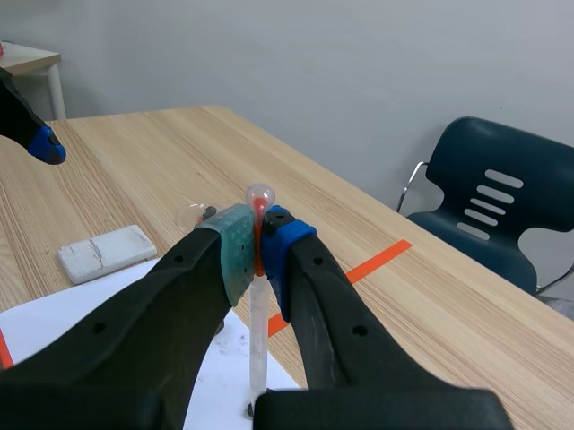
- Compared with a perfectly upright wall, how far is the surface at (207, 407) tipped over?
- approximately 89 degrees
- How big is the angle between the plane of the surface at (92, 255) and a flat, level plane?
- approximately 1 degree
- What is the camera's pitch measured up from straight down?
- approximately 56 degrees
